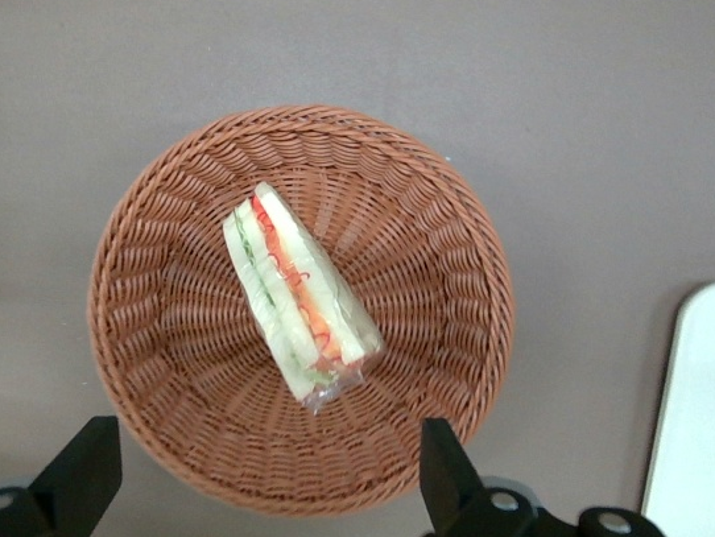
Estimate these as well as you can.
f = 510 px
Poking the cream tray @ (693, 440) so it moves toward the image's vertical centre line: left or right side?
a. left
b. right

b

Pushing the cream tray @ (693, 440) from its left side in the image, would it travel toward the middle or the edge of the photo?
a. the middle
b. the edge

b

